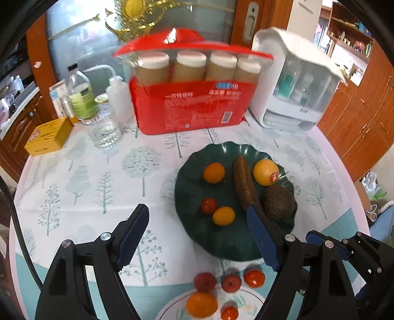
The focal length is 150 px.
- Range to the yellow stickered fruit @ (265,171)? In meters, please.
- 0.266 m.
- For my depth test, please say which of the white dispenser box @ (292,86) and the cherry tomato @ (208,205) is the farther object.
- The white dispenser box.
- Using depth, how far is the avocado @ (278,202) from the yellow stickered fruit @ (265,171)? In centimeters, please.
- 6.9 cm.
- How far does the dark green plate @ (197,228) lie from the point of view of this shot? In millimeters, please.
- 224 mm.
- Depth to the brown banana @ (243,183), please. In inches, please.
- 9.9 in.
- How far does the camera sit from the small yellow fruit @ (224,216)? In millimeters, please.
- 225 mm.
